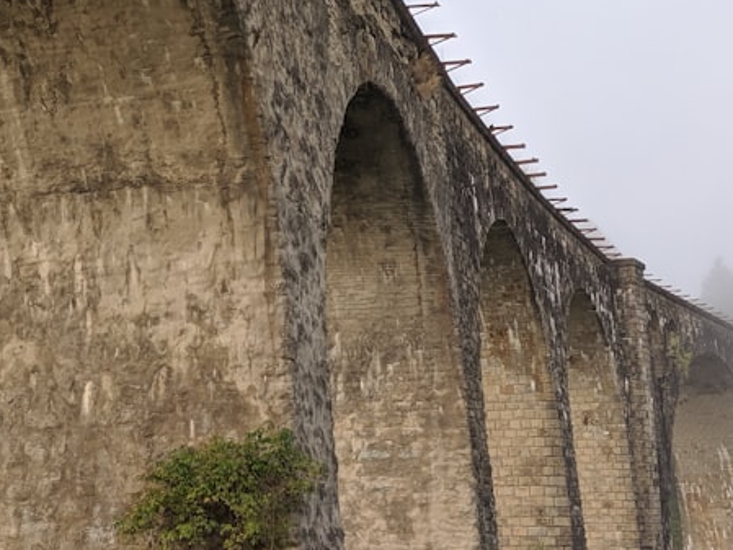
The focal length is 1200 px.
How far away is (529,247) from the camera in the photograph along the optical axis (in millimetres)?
14835

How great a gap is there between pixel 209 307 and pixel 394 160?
3986mm

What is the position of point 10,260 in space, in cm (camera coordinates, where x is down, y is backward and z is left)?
(-9, -724, 219)

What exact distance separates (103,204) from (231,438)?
5.43 ft

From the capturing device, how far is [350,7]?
937cm

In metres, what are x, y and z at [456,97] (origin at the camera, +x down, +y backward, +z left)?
(-1.81, -12.34, -0.90)

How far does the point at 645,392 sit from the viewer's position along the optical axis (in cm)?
1896

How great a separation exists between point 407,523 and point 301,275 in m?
4.45

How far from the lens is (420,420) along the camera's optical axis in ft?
36.7

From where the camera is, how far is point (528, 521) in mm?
14384

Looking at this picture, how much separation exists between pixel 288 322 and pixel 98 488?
4.71 feet

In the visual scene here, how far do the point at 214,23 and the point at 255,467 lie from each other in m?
2.53

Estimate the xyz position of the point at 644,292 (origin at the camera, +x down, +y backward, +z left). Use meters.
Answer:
(0.28, -19.89, -4.44)

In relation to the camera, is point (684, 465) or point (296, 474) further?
point (684, 465)

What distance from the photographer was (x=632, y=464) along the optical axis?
18.0 meters

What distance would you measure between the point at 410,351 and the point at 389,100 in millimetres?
2497

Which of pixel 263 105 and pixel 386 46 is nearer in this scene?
pixel 263 105

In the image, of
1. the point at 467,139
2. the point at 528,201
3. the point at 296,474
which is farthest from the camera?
the point at 528,201

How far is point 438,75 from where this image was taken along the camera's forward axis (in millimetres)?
11588

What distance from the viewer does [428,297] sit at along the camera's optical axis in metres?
11.2

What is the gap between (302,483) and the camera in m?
6.52

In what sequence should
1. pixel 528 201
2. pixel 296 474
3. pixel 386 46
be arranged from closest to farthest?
1. pixel 296 474
2. pixel 386 46
3. pixel 528 201

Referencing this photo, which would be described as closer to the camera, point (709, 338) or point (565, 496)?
point (565, 496)
